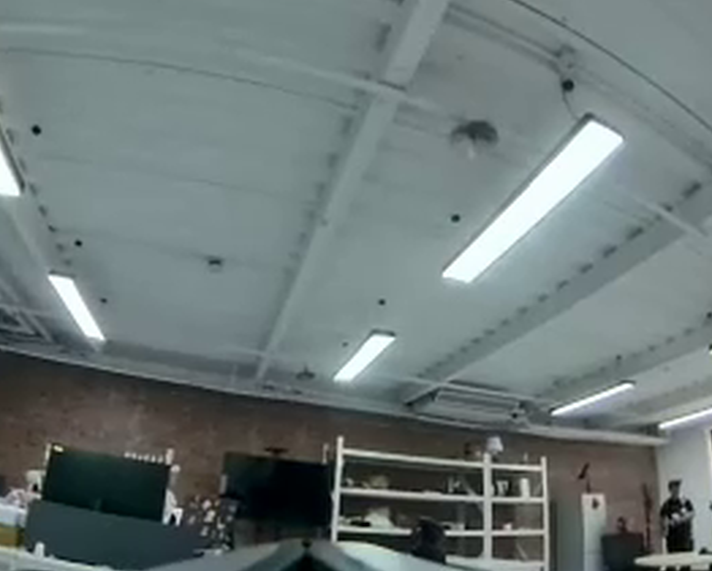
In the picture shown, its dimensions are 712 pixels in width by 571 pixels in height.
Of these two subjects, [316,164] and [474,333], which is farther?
[474,333]

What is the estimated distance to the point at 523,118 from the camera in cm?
184.6

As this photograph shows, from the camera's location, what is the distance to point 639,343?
3919 millimetres

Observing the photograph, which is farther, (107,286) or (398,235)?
(107,286)

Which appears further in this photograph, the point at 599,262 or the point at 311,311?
the point at 311,311

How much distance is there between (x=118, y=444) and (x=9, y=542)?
2.830m

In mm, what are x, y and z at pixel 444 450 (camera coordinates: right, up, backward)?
(1155, -2065, -4921)

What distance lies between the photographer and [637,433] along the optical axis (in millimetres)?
5110

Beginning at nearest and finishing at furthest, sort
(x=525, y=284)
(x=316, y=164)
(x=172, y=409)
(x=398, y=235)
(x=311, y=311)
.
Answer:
(x=316, y=164) → (x=398, y=235) → (x=525, y=284) → (x=311, y=311) → (x=172, y=409)

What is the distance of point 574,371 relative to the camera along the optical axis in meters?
4.718

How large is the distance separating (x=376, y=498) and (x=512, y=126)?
157.73 inches

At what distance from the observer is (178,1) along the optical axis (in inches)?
54.27

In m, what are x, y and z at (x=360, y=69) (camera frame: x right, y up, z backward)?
(0.029, 0.922, -1.683)

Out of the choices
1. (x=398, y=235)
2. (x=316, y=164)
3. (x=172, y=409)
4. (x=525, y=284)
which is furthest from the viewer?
(x=172, y=409)

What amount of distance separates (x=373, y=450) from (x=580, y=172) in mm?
4001

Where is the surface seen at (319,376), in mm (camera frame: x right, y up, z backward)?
(-426, -1073, -4726)

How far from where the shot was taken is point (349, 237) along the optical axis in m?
2.709

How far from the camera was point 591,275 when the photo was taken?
287.4 centimetres

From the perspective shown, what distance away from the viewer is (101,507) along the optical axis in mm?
1488

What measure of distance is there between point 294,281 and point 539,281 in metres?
1.843

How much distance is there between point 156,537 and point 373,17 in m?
2.338

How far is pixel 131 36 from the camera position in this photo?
4.360 ft

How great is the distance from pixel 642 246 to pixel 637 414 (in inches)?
146.06
